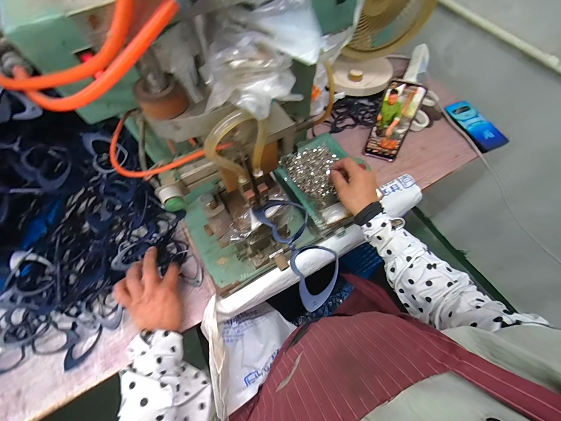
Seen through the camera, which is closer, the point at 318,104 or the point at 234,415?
the point at 234,415

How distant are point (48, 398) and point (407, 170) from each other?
2.644ft

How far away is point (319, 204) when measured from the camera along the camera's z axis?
474mm

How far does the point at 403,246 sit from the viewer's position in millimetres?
389

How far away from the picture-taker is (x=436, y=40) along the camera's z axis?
0.811 metres

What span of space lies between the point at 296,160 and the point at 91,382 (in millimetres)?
533

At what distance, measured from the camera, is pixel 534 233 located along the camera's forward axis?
0.782 metres

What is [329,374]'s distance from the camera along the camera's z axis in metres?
0.250

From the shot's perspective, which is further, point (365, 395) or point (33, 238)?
point (33, 238)

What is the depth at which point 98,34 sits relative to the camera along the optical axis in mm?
117

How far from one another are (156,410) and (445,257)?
4.716 ft

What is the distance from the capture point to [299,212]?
481mm

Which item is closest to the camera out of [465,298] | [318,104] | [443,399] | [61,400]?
[443,399]

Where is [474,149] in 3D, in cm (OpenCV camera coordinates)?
(48.4, -15.2, 60.5)

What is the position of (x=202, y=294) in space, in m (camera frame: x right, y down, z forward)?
(-0.149, 0.161, 0.466)

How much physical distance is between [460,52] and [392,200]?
2.104 feet

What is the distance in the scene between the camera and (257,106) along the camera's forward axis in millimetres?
171

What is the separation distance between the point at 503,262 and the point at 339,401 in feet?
3.994

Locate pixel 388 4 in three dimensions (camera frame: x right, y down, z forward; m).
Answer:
(0.219, -0.417, 0.491)

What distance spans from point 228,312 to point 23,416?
0.345m

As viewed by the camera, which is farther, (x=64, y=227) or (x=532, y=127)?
(x=532, y=127)

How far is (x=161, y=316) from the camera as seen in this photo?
1.233 feet

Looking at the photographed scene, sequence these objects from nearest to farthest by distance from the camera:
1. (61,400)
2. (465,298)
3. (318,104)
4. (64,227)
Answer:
(465,298)
(61,400)
(64,227)
(318,104)
